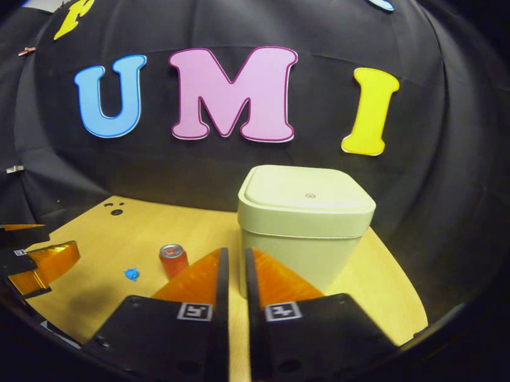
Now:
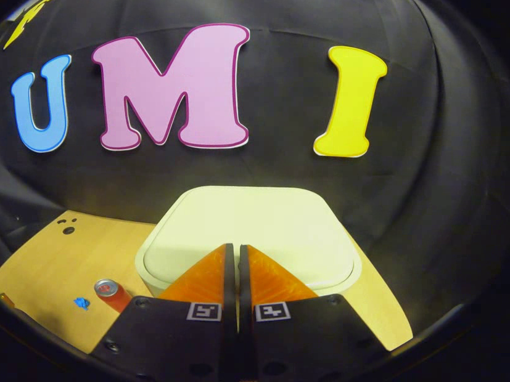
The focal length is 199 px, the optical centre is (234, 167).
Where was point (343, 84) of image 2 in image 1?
[365, 98]
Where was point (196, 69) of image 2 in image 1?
[258, 81]
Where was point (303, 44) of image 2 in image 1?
[335, 65]
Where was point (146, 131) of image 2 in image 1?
[214, 125]
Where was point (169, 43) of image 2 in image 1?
[236, 58]
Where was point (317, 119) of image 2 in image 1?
[344, 124]
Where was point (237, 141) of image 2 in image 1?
[285, 137]
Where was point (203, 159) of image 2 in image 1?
[256, 150]
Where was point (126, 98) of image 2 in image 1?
[199, 98]
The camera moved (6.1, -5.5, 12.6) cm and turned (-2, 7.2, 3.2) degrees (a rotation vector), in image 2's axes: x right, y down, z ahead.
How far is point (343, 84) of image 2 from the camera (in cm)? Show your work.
Same point in image 1: (365, 98)
Lens distortion: too large to triangulate
Depth by eye ≈ 34.3 cm
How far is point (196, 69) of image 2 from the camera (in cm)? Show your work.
Same point in image 1: (258, 81)
Lens distortion: too large to triangulate
Depth by eye ≈ 33.4 cm
